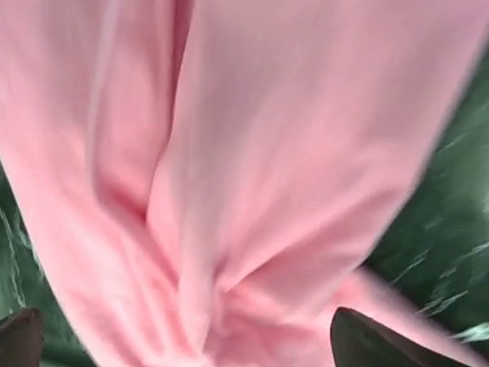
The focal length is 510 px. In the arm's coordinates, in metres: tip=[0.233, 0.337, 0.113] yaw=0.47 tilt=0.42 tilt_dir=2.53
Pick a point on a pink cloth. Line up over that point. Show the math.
Pink cloth: at (219, 112)
Where the gripper would land: (227, 204)
Gap right in the picture ≈ -0.004 m
Gap up in the picture ≈ 0.040 m
Picture right, in the arm's axes = (cos(yaw), sin(yaw)) = (cos(0.47), sin(0.47)) = (0.892, 0.453)
Picture up, in the arm's axes = (-sin(yaw), cos(yaw)) = (-0.453, 0.892)
Move = gap right * picture right + gap up * picture up = -0.004 * (0.892, 0.453) + 0.040 * (-0.453, 0.892) = (-0.022, 0.034) m
Goal = tip + move = (0.233, 0.337) + (-0.022, 0.034) = (0.211, 0.371) m
Length of the move = sqrt((-0.022)^2 + 0.034^2) = 0.040 m
Lined up before the move (within 0.02 m)? 0.040 >= 0.02, so no
